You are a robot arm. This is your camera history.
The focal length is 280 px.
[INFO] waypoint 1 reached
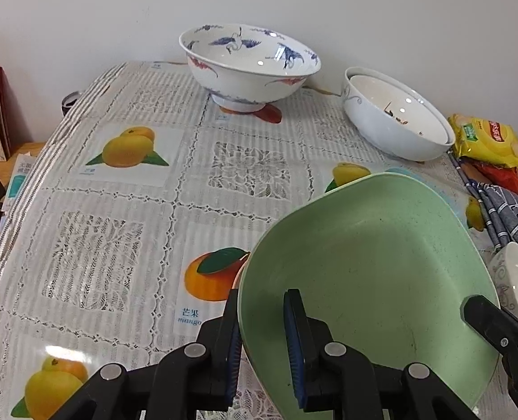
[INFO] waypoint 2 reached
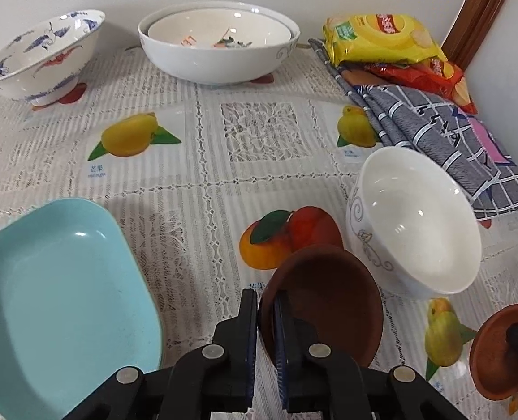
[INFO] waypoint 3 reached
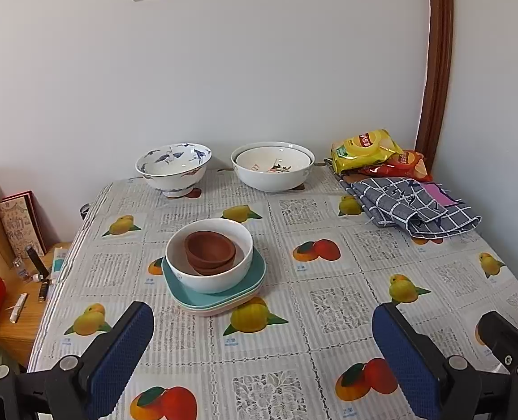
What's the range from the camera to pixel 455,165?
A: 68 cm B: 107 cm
A: 68 cm
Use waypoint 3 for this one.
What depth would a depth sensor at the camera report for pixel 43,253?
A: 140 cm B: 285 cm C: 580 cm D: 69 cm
D: 69 cm
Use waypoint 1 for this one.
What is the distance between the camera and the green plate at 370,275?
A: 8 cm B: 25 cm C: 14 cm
C: 14 cm
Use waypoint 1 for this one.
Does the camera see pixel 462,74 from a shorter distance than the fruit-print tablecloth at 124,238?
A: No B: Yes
A: No
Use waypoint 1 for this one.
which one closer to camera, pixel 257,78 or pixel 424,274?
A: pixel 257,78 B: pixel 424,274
B: pixel 424,274
